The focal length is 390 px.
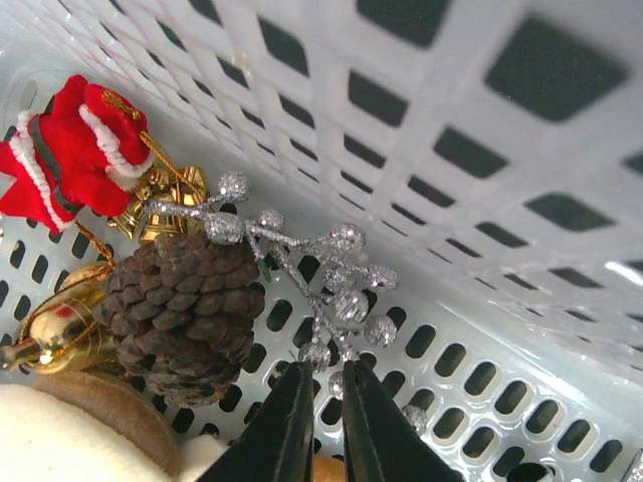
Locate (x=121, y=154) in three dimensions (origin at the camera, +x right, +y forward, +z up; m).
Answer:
(-0.051, 0.102, 0.023)

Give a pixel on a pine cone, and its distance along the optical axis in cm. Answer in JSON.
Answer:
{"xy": [181, 301], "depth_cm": 8.6}

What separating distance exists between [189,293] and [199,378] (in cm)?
2.2

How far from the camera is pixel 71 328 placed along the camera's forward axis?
105mm

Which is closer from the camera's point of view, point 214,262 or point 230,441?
point 214,262

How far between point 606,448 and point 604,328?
0.225 ft

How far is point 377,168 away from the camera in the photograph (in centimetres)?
5.5

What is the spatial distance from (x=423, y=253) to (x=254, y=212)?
0.168 feet

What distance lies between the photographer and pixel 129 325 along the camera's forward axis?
0.086 meters

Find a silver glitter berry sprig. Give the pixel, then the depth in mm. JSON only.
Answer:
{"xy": [322, 262], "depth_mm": 106}

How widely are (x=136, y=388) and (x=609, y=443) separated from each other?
0.138 metres

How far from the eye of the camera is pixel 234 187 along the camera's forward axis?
0.352 ft

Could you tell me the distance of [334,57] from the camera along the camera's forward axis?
0.036m

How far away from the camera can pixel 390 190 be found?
0.200ft

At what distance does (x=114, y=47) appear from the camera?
8.0 centimetres

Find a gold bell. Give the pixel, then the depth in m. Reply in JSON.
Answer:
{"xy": [59, 325], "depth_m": 0.103}

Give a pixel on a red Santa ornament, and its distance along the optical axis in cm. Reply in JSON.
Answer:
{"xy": [70, 151], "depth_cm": 10.5}

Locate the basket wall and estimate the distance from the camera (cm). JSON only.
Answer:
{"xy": [452, 121], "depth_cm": 3.5}

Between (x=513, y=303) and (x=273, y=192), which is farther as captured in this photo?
(x=273, y=192)

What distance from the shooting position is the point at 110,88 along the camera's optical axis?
11.3 centimetres

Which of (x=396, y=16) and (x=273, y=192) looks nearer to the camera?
(x=396, y=16)

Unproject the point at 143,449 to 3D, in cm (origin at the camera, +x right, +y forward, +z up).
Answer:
(-4.9, 11.0, -5.8)
